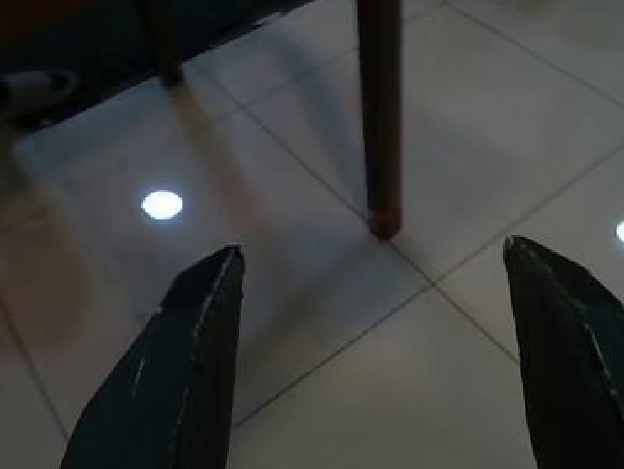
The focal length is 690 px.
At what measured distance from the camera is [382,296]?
99.8cm

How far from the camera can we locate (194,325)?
0.086 metres

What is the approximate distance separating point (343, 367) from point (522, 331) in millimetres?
848

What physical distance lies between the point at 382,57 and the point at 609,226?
0.474m

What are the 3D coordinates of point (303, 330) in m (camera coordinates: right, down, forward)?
(-0.012, 0.133, 0.979)

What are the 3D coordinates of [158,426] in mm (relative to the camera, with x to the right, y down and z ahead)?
(-16, 20, 73)

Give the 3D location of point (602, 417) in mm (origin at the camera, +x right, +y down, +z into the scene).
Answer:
(32, 20, 77)

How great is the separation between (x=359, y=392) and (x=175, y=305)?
845 mm

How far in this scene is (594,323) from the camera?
8.2 cm

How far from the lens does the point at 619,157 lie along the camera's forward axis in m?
1.121

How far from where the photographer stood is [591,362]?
82mm

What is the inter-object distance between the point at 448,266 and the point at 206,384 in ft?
3.146

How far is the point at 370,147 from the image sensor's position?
92.2 cm

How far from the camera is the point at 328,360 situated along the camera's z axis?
0.943m

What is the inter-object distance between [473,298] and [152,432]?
0.942 metres

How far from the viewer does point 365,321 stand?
3.196ft

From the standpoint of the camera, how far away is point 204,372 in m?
0.082
